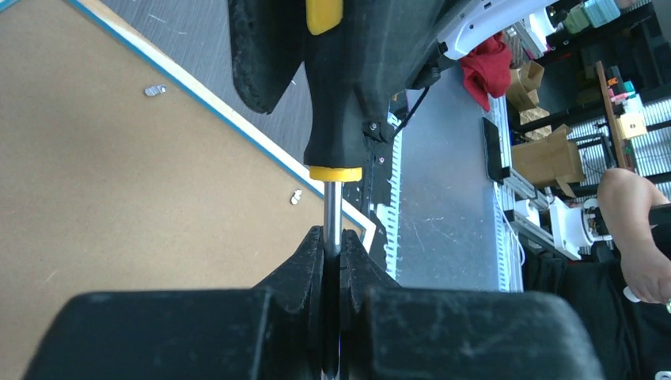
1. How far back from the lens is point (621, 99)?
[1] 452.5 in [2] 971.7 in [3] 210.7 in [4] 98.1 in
[4] 98.1 in
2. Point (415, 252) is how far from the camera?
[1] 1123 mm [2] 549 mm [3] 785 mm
[2] 549 mm
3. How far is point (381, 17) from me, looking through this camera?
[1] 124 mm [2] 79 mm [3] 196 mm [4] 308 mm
[2] 79 mm
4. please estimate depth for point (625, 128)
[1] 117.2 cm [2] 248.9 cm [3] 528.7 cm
[2] 248.9 cm
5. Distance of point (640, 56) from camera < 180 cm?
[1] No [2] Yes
[1] No
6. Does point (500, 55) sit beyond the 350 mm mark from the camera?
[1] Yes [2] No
[1] Yes
